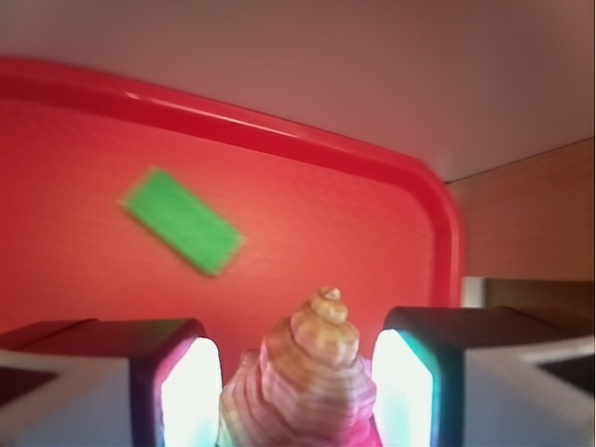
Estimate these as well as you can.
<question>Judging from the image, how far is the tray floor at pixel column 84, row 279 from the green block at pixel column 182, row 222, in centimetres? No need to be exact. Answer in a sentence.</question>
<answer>The segment joining the tray floor at pixel column 84, row 279 and the green block at pixel column 182, row 222 has a length of 6 cm.</answer>
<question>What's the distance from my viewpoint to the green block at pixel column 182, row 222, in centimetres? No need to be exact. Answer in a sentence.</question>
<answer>The z-distance from the camera to the green block at pixel column 182, row 222 is 17 cm.</answer>
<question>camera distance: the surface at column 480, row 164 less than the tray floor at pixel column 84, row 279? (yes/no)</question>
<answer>no</answer>
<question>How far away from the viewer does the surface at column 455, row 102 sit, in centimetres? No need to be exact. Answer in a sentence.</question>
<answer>The range from the camera to the surface at column 455, row 102 is 16 cm.</answer>
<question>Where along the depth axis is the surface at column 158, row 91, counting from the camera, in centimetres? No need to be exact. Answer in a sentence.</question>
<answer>The range from the camera to the surface at column 158, row 91 is 17 cm.</answer>
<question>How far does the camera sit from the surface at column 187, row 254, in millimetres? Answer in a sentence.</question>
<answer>Measured from the camera, the surface at column 187, row 254 is 167 mm away.</answer>
